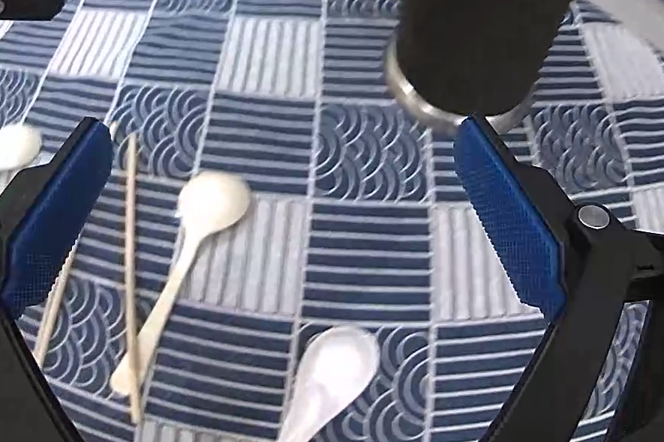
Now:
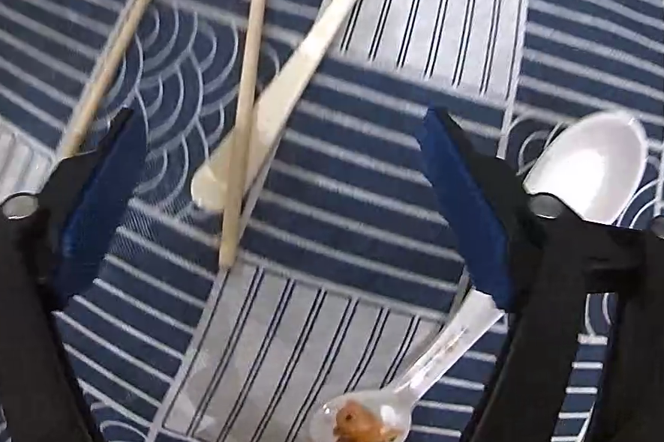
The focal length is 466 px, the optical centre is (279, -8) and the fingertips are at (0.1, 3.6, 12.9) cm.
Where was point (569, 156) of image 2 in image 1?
[324, 351]
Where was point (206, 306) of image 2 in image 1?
out of view
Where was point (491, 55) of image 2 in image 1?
[281, 290]
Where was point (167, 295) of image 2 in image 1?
[110, 441]
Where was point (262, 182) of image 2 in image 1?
[151, 377]
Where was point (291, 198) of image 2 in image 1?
[169, 384]
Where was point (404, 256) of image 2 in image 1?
[242, 410]
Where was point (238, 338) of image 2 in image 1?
out of view
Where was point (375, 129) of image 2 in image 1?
[211, 343]
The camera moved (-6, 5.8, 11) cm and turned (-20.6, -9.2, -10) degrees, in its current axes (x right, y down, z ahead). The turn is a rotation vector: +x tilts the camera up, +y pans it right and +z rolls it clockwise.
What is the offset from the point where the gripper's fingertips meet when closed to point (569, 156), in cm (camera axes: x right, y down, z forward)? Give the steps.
In image 1: (324, 351)
Lens distortion: too large to triangulate
Estimated depth ≈ 11.7 cm
Right of the camera ≈ 9.0 cm
Down from the camera ≈ 5.1 cm
Offset = (right, down, depth) − fingertips = (9.0, 5.1, 11.7) − (0.1, 3.6, 12.9) = (8.9, 1.5, -1.2) cm
Between the fingers? no
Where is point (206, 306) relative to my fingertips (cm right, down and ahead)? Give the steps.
In image 1: out of view, so can't triangulate
Estimated depth ≈ 13.0 cm
Right of the camera ≈ -2.5 cm
Down from the camera ≈ 10.7 cm
Offset = (right, down, depth) − fingertips = (-2.5, 10.7, 13.0) − (0.1, 3.6, 12.9) = (-2.6, 7.1, 0.1) cm
Between the fingers? no
